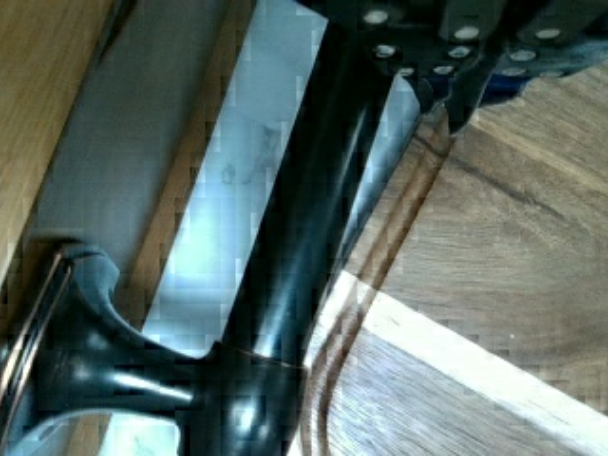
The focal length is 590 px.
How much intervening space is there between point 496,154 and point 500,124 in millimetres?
12

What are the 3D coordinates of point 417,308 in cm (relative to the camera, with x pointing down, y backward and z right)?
(3.0, -22.0, 4.3)

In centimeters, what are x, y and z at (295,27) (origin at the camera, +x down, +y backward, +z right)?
(-7.8, -22.9, -0.3)

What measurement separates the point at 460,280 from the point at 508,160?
0.167 ft

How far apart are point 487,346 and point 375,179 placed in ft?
0.250

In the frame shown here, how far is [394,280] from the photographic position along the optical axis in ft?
0.724

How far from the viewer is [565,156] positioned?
0.748 feet

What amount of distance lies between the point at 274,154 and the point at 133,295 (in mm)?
73

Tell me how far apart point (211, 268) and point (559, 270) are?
13.3 cm

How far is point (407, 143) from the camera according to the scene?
8.90 inches

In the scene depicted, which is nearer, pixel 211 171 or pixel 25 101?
pixel 25 101

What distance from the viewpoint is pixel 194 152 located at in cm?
22.4

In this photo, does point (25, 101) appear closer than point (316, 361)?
Yes

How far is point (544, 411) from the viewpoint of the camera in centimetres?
21.8

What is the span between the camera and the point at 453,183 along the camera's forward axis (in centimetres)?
22.5

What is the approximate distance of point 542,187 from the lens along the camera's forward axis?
22.6 centimetres

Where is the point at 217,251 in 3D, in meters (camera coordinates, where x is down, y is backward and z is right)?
(0.009, -0.221, -0.032)

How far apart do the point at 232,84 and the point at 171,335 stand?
97 mm

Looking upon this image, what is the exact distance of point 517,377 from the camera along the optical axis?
219mm

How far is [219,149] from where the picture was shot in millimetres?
225

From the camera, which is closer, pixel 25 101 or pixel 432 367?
pixel 25 101
